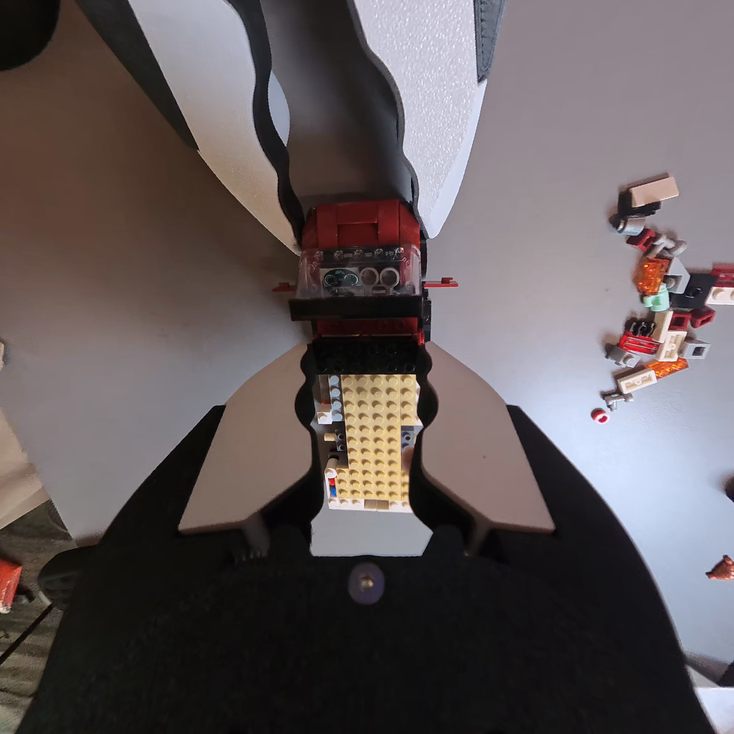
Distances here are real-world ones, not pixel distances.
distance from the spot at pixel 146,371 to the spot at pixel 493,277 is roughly 21.9 cm
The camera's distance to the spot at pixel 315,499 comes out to 7.6 cm.
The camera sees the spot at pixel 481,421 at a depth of 8.6 cm.
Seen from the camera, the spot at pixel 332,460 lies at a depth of 19.6 cm.
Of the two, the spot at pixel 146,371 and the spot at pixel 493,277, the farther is the spot at pixel 146,371.
